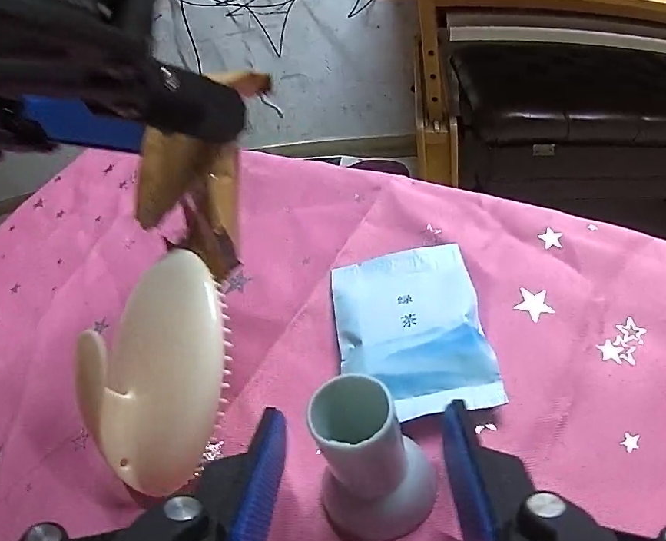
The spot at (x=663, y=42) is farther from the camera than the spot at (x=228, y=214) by 49 cm.
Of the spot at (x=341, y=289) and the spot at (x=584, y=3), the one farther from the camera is the spot at (x=584, y=3).
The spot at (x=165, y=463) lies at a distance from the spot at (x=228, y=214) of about 7 cm.
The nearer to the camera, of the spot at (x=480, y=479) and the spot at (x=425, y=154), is the spot at (x=480, y=479).
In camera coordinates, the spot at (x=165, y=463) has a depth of 11 cm.
